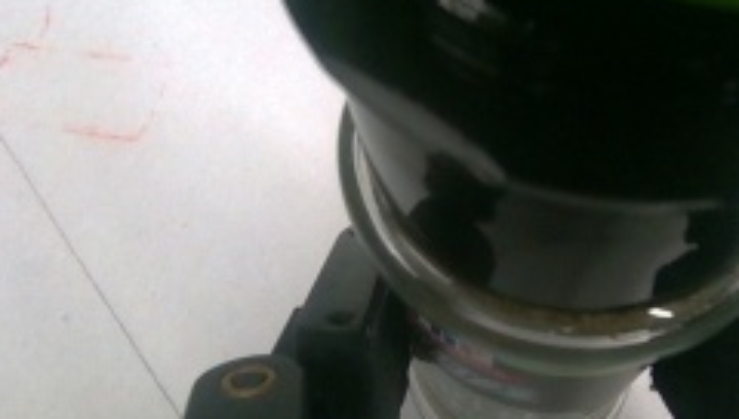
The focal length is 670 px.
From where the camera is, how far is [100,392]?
136mm

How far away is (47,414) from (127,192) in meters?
0.049

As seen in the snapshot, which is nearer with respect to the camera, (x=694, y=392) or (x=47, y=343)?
(x=694, y=392)

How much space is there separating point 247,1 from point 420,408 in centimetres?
11.8

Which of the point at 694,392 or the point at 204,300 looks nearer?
the point at 694,392

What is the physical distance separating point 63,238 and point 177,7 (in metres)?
0.067

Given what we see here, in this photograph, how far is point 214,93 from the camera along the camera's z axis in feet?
0.552

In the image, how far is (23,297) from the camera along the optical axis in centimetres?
14.8

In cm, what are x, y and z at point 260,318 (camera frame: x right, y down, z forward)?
(-2.1, 2.2, 13.9)

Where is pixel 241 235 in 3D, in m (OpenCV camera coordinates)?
(-0.026, 0.006, 0.149)

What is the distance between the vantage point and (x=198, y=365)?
0.136 meters

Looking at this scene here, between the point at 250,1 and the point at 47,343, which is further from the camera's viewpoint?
the point at 250,1

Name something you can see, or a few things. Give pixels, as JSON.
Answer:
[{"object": "glass bottle", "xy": [543, 309]}]

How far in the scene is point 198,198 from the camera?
155 mm

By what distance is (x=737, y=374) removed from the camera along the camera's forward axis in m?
0.067

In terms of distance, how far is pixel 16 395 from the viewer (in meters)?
0.138

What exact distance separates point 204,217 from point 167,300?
0.065 ft

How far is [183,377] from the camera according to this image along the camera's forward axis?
0.135 m
